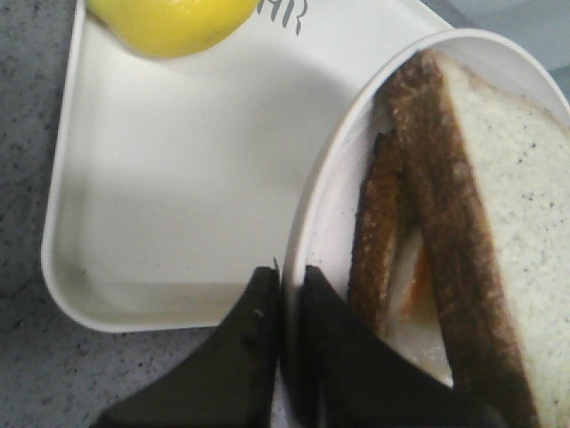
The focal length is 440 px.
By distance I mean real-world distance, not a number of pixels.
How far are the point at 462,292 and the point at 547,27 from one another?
0.515 meters

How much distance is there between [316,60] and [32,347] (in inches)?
9.40

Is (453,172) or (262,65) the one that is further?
(262,65)

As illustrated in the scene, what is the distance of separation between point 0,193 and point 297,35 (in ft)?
0.670

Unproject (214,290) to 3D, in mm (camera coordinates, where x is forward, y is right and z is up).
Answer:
(228, -37, -50)

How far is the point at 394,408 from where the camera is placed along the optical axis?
0.200 ft

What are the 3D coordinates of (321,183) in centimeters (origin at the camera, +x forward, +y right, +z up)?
(11.7, 1.0, 0.3)

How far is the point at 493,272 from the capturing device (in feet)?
0.403

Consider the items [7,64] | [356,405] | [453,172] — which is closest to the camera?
[356,405]

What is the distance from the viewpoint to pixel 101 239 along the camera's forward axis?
195 millimetres

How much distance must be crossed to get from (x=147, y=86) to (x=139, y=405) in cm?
18.5

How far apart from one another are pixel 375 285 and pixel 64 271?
0.125 m

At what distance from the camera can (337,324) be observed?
88 mm

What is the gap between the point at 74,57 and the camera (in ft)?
0.623

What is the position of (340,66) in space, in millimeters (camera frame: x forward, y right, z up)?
(326, 41, 95)

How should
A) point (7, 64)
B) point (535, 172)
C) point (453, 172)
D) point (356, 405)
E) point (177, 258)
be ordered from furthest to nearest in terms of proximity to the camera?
point (177, 258)
point (7, 64)
point (535, 172)
point (453, 172)
point (356, 405)

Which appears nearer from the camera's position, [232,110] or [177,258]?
[177,258]

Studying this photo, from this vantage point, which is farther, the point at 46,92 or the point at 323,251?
the point at 46,92

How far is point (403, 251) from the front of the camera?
0.479 ft

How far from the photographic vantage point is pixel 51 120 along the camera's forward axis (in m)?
0.188

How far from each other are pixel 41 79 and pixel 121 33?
4.0cm

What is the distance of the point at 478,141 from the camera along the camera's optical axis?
138 mm

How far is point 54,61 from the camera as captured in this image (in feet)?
0.631
